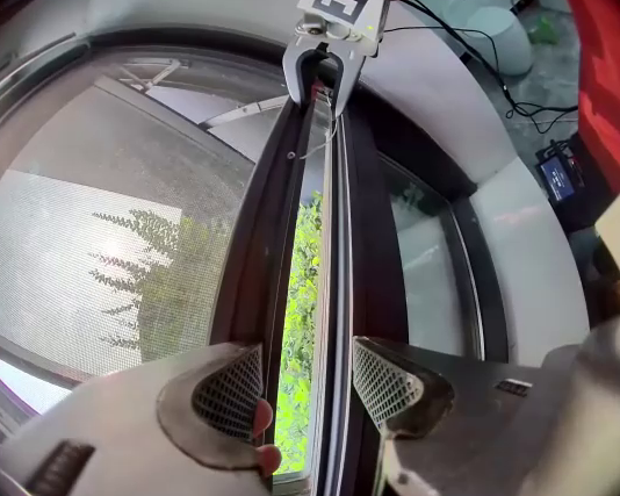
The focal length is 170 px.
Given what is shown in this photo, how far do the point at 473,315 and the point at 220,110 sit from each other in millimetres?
1048

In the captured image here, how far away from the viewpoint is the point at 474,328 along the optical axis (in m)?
0.449

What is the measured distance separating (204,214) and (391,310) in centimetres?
49.0

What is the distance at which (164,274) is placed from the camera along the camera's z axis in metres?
0.338

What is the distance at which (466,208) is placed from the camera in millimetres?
592

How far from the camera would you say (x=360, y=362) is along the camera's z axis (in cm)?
9.5

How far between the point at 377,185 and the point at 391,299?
161mm

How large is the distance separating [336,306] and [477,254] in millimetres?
715

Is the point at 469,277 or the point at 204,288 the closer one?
the point at 204,288

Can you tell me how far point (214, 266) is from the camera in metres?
0.423

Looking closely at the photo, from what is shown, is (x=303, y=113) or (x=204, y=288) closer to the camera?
(x=303, y=113)

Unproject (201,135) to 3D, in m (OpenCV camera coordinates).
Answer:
(-0.322, -0.335, 0.429)

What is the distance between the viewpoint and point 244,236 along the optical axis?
127 millimetres

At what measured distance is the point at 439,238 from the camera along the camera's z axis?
0.671 metres

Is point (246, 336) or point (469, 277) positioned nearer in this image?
point (246, 336)

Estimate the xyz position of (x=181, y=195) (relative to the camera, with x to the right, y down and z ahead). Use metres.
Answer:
(-0.340, -0.140, 0.404)

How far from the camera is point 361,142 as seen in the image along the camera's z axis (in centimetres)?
27.6

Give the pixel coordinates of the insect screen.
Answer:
[86,245]
